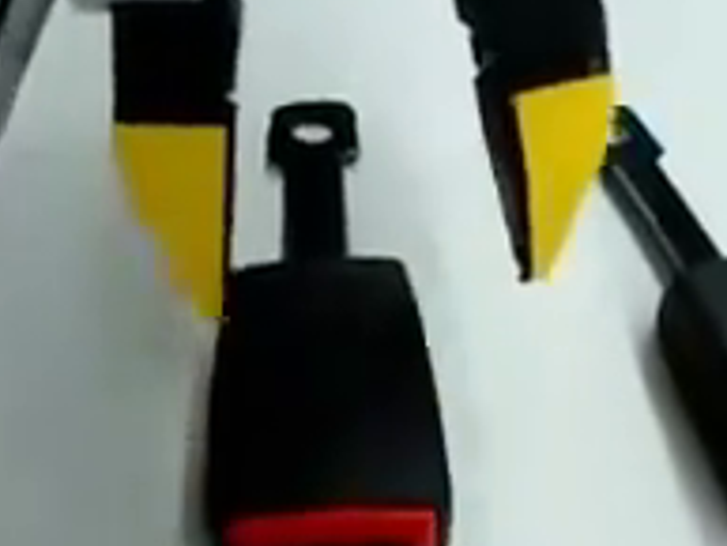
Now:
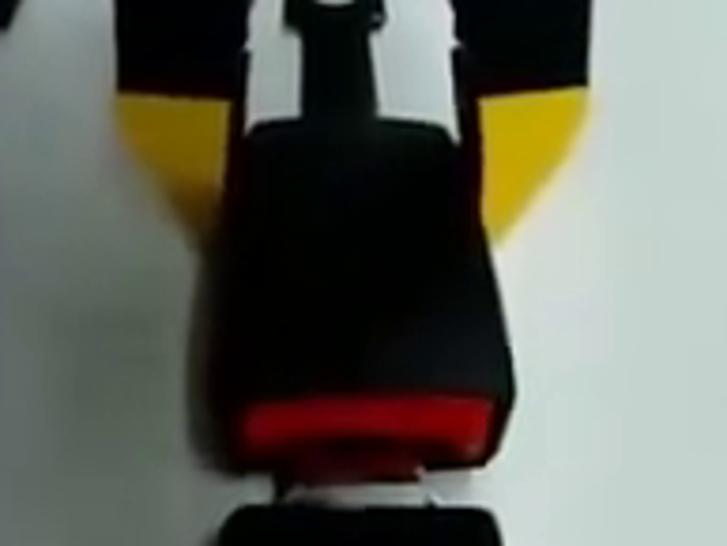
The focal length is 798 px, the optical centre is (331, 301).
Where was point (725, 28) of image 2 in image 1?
out of view
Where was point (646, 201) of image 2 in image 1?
out of view
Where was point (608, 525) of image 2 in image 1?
out of view
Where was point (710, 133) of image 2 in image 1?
out of view
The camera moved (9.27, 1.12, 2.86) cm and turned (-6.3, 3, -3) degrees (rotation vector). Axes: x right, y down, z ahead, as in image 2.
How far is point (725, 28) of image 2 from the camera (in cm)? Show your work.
In image 1: out of view, so can't triangulate
Depth by eye ≈ 23.0 cm
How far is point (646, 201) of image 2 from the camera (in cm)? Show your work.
In image 1: out of view, so can't triangulate
Depth by eye ≈ 19.0 cm
